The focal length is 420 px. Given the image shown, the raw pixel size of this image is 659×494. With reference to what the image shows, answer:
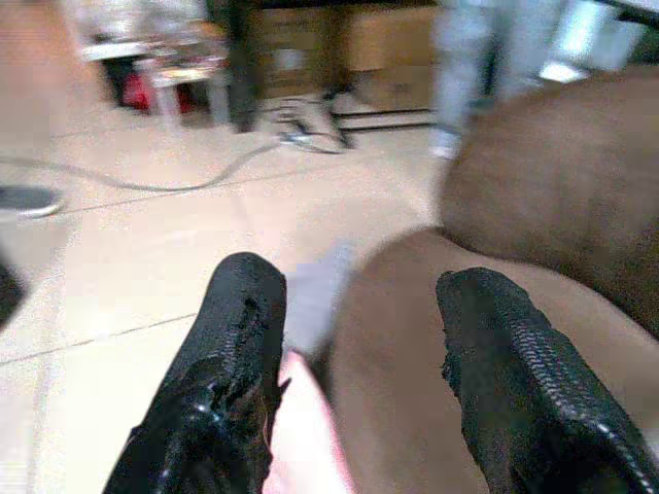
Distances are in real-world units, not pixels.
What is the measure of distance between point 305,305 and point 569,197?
45.5cm

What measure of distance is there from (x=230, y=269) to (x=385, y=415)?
1.585ft

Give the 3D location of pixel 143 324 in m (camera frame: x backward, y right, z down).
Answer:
(-1.069, -0.486, 0.203)

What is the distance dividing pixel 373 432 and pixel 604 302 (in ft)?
1.490

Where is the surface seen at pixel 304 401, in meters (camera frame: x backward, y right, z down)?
(-0.595, -0.040, 0.223)

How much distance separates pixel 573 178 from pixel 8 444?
1.194m

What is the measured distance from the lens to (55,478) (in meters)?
0.830

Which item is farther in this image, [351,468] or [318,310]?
[318,310]

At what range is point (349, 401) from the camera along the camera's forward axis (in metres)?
0.548

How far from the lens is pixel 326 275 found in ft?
2.415

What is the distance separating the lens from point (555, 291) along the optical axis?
68.4 cm

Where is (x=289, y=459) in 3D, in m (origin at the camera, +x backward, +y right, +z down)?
(-0.545, -0.055, 0.280)

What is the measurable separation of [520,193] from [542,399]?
26.65 inches

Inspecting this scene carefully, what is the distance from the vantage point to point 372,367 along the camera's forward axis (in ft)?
1.851

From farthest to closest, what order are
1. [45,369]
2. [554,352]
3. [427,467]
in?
[45,369] → [427,467] → [554,352]

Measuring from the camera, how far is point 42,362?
39.17 inches

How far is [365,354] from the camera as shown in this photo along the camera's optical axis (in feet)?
1.907

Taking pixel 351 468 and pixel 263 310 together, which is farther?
pixel 351 468

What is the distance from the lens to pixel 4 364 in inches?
39.03

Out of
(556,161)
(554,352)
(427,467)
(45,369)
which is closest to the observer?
(554,352)

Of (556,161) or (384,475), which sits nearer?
(384,475)

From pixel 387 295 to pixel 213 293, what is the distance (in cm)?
58.8

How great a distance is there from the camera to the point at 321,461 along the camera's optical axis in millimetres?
535
